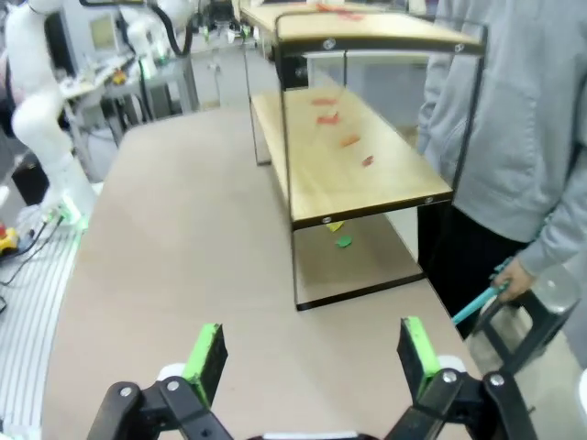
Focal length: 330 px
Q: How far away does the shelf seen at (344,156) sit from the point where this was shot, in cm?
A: Looks like 43.9 cm.
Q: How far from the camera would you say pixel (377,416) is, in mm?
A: 330 mm or so.
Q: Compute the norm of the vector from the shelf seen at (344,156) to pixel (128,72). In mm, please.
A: Roughly 2292 mm.
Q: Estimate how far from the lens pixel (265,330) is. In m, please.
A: The depth is 0.431 m.
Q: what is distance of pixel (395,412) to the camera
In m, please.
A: Roughly 0.330 m.
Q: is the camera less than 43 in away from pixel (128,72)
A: No
